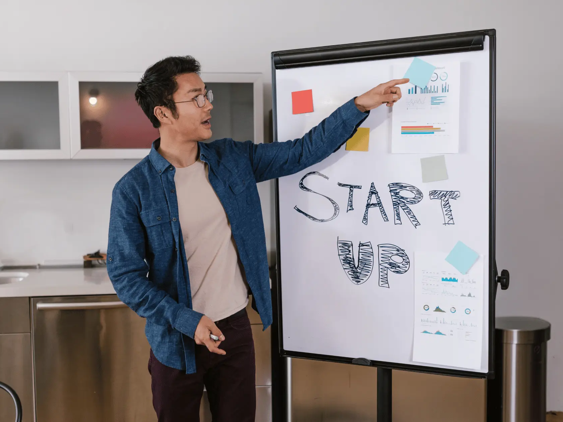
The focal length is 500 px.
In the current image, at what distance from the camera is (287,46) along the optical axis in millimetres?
2572

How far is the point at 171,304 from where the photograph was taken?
4.26ft

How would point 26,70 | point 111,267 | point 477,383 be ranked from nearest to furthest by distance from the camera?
point 111,267 < point 477,383 < point 26,70

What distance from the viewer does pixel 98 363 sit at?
6.73 ft

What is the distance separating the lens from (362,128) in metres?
1.44

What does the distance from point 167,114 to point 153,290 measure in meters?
0.49

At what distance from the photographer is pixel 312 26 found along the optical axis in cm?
256

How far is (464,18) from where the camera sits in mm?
2582

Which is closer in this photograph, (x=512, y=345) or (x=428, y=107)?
(x=428, y=107)

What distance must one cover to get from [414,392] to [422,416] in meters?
0.10

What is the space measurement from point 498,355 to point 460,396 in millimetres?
397

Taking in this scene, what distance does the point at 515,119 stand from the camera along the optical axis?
8.48 ft

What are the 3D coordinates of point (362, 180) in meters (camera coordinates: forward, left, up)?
(1.46, -0.24, 0.09)

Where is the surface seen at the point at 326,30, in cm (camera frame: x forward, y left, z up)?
(256, -23, 93)

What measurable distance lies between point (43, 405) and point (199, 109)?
1.49 m

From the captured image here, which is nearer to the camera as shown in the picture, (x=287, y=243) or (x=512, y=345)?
(x=287, y=243)

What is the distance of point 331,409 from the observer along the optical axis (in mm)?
2064

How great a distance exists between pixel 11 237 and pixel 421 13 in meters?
2.40

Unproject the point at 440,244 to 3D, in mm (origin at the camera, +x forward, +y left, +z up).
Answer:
(1378, -436, -93)

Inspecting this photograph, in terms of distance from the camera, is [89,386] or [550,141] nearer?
[89,386]

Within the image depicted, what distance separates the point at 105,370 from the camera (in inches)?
81.0

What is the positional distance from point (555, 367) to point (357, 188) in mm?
1927

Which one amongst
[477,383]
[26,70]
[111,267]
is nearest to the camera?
[111,267]
